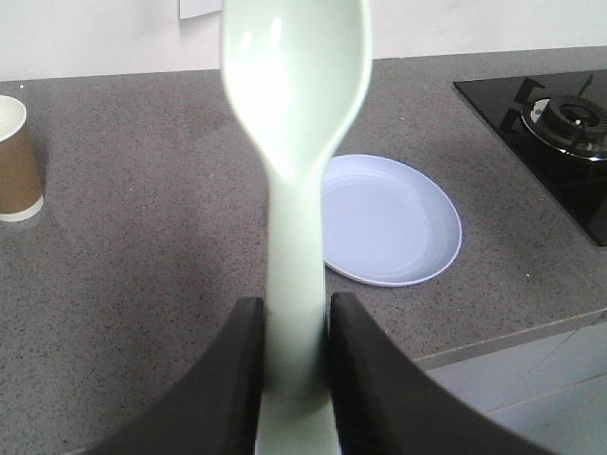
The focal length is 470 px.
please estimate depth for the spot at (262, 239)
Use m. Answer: I'd say 0.589 m.
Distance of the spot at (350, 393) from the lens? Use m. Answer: That's 0.076 m.
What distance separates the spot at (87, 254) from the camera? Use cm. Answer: That's 54.6 cm.
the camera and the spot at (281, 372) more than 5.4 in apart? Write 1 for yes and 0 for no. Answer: 0
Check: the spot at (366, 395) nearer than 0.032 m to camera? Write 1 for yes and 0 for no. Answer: 0
